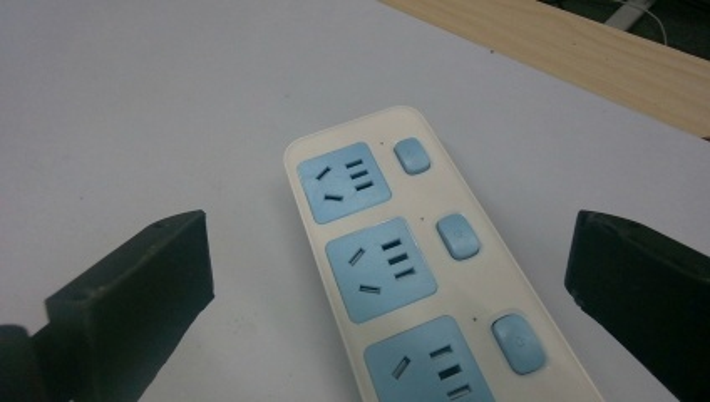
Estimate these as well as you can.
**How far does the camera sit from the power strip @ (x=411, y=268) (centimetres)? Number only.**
13.6

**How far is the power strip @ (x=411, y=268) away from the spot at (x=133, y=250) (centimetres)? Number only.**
9.3

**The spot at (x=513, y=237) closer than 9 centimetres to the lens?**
no

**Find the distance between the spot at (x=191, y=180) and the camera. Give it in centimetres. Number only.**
20.2

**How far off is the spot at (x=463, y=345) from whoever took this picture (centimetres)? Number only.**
12.0

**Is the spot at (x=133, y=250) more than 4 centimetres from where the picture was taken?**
yes

